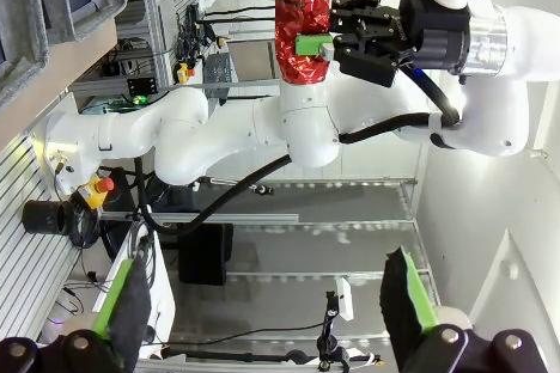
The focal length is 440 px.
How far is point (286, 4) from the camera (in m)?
0.41
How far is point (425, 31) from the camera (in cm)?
40.1
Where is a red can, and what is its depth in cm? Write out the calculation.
Pixel: (302, 7)
Opposite edges: (275, 23), (328, 23)
Size in pixels = 328 − 275 = 53 px
True size ≈ 5.4 cm
Depth = focal length × true size / size in pixels = 440 × 5.4 / 53 = 44.8 cm
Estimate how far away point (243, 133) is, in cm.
88.9
